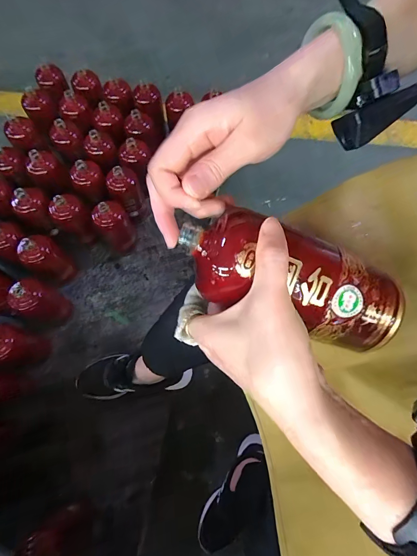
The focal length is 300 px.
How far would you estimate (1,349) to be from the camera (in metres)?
0.61

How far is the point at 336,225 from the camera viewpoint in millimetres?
324

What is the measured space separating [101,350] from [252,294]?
0.66 m

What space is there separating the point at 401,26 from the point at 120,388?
721 millimetres

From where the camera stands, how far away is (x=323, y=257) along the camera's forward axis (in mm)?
228

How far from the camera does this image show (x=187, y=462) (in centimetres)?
76.3

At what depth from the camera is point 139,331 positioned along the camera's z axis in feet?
2.57

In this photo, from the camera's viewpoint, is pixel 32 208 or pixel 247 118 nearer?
pixel 247 118

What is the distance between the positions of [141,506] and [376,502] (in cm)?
72.6

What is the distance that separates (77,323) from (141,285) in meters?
0.19

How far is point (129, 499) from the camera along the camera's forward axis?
0.68m

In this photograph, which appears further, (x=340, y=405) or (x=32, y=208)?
(x=32, y=208)

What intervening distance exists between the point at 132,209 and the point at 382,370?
690 millimetres

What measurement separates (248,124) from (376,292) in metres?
0.16

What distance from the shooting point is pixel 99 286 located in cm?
83.0

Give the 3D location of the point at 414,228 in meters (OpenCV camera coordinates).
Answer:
(0.219, -0.052, 0.318)

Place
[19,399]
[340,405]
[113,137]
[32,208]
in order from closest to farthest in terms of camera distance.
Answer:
1. [340,405]
2. [19,399]
3. [32,208]
4. [113,137]

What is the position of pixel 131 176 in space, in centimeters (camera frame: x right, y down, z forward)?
(-19.7, -25.9, 76.4)

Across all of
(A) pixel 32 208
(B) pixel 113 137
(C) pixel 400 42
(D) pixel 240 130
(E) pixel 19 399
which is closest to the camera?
(D) pixel 240 130

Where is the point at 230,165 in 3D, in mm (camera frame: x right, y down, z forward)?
(16, -80, 212)

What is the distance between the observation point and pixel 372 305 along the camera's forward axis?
0.23 meters

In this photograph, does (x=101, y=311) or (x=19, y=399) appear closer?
(x=19, y=399)

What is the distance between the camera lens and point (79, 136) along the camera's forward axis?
829mm
